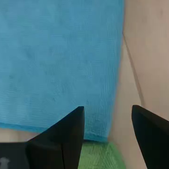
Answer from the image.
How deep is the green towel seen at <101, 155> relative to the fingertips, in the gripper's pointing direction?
Approx. 0.4 inches.
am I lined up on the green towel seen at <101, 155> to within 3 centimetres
no
